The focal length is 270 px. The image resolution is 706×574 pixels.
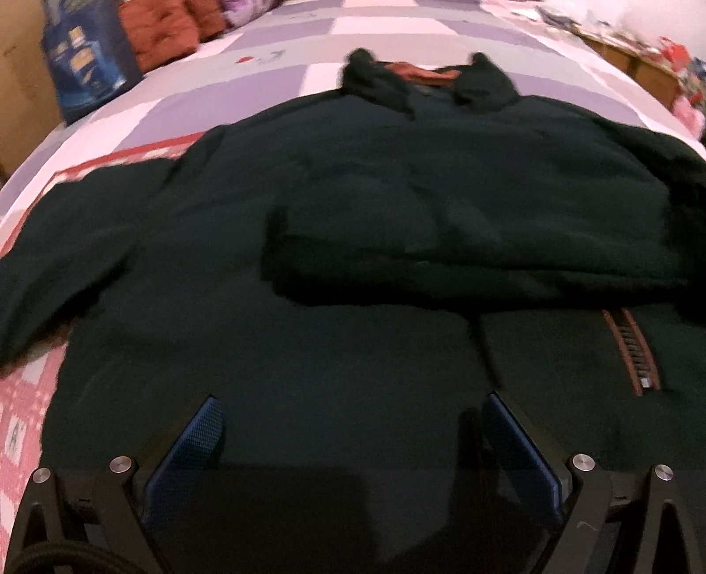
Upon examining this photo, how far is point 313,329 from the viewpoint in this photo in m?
0.124

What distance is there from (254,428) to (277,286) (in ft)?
0.221

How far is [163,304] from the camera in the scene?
13.5cm

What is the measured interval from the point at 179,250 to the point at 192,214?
3.2cm

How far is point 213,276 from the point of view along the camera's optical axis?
0.464 feet

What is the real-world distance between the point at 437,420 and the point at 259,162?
0.196 meters

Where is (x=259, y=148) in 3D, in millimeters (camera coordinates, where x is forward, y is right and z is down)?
(188, -70, -119)

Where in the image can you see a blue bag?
(84,75)

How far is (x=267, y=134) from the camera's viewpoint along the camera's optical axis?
7.74 inches

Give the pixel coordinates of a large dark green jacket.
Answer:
(353,265)

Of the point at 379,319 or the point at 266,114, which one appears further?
the point at 266,114

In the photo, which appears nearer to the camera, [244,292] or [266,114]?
[244,292]

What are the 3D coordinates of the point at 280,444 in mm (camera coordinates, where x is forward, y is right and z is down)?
(96, -26, 57)

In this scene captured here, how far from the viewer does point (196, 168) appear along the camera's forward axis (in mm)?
189

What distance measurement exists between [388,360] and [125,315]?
6.06 inches

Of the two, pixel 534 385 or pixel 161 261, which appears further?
pixel 161 261

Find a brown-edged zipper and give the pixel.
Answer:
[631, 348]

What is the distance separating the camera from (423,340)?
0.118 metres

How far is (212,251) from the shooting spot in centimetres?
14.7

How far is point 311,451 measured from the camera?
0.310 feet
